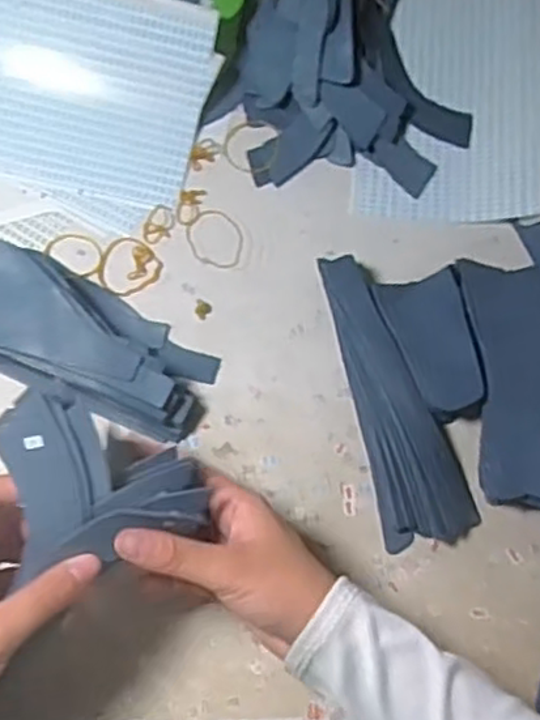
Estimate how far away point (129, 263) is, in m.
0.55
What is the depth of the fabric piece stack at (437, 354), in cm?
52.5
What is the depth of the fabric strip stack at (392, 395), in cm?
52.6
